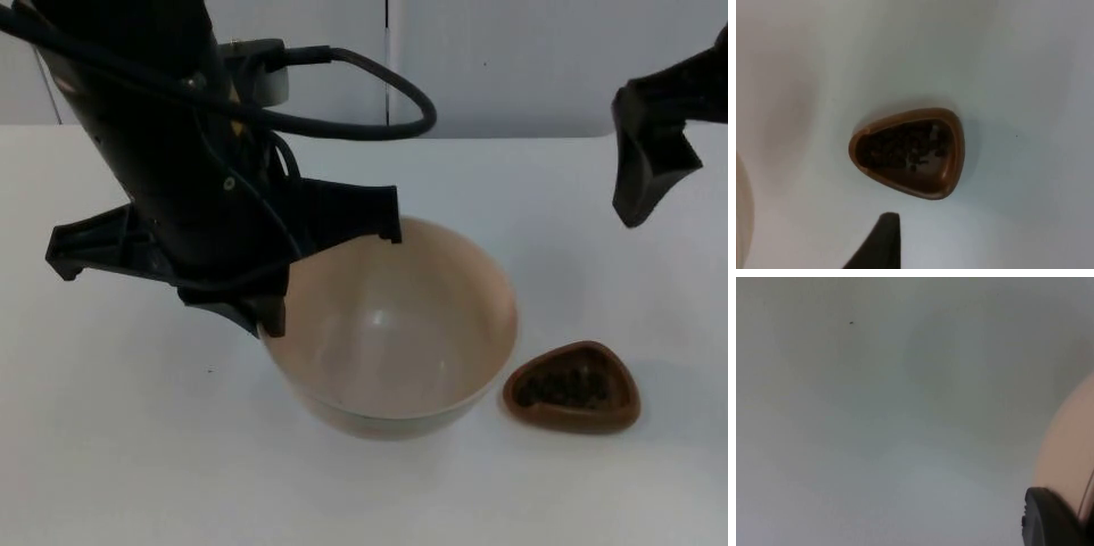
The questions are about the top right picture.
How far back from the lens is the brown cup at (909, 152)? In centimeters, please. ~28.8 cm
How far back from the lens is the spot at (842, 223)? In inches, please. ~12.1 in
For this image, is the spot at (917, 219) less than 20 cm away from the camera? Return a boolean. false
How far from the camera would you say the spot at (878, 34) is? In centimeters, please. ~29.1 cm
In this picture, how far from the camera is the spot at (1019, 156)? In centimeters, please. ~29.7 cm
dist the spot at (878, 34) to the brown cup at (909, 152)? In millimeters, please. ~104 mm
